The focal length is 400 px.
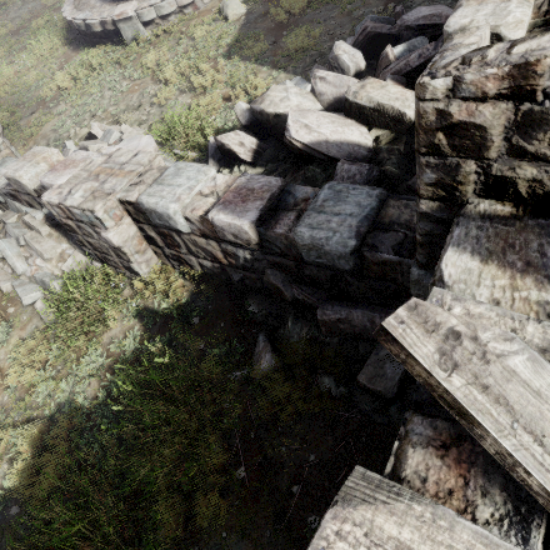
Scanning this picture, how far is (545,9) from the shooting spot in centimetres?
221

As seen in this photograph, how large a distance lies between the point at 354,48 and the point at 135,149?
3.92 meters

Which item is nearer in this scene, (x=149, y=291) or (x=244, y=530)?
(x=244, y=530)

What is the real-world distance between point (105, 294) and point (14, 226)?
263cm

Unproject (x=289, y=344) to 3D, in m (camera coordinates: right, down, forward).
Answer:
(0.17, 0.77, 4.69)

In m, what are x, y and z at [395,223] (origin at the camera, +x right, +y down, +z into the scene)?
(1.15, -0.50, 3.73)

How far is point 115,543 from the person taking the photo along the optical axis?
4263 millimetres

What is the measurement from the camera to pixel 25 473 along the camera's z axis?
5199mm

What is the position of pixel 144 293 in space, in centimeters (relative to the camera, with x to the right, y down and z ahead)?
(-197, 24, 615)

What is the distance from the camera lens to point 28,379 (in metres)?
6.01

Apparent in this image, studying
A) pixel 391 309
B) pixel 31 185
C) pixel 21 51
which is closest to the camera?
pixel 391 309

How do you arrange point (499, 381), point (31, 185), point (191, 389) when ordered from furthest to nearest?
point (31, 185) → point (191, 389) → point (499, 381)

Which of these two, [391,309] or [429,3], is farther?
[429,3]

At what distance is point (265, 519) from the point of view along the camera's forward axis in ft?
13.8

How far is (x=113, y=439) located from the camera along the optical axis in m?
5.23

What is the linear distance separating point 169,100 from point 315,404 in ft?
25.0

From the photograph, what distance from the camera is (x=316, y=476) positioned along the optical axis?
4.22m

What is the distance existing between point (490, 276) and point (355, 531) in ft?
4.01

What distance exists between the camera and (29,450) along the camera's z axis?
17.9ft

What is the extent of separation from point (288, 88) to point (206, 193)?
2374mm

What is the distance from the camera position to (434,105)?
190cm

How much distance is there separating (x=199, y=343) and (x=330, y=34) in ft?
22.6

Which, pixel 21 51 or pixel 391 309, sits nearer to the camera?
pixel 391 309
